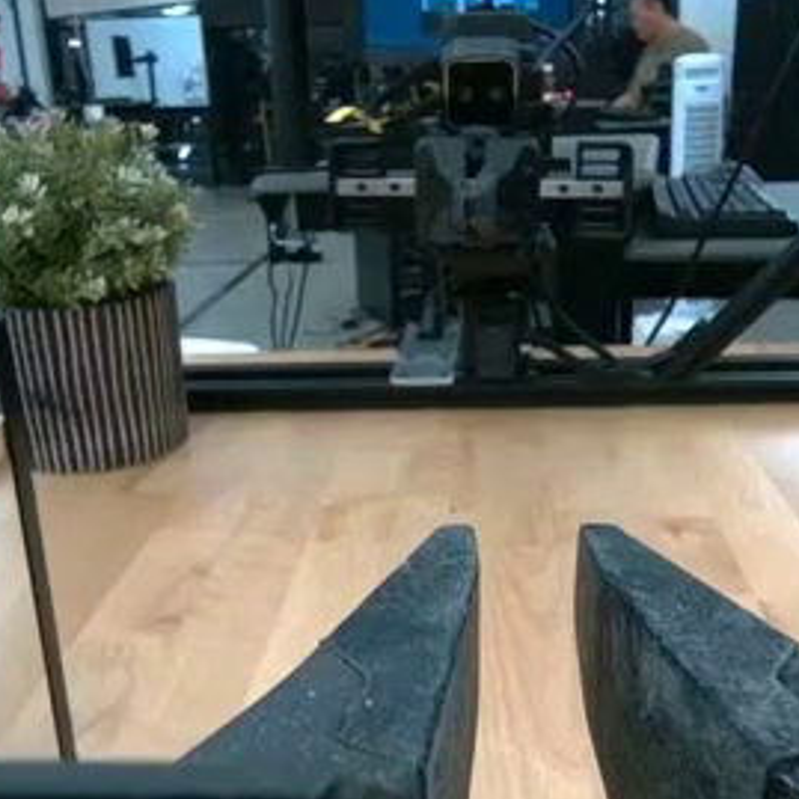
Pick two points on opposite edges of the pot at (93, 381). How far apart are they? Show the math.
Real size ≈ 11.5 cm
Opposite edges: (90, 307), (118, 468)
Size in pixels = √((118 − 90)² + (468 − 307)²) = 163 px
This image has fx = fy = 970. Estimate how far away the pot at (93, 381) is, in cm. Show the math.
Distance = focal length × real size ÷ size in pixels = 970 × 11.5 ÷ 163 = 68.4 cm
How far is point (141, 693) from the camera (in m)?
0.42
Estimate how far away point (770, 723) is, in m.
0.06
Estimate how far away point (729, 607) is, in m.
0.08
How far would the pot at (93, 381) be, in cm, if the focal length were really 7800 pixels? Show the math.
Distance = focal length × real size ÷ size in pixels = 7800 × 11.5 ÷ 163 = 550.3 cm
